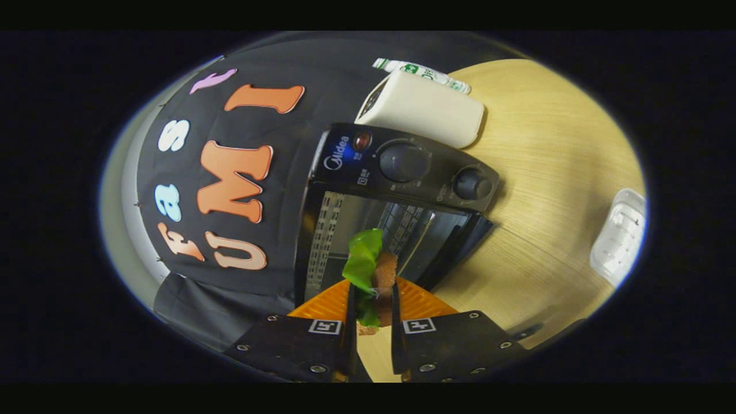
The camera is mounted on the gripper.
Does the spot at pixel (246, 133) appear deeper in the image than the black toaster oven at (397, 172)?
Yes.

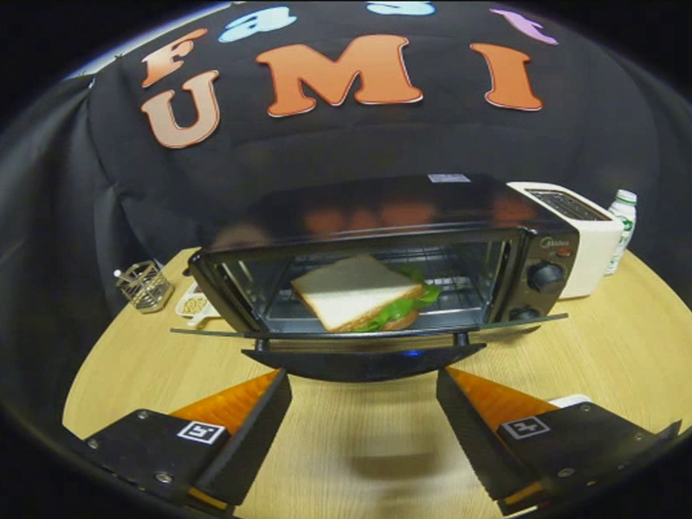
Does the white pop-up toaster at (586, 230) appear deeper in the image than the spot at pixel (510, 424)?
Yes.

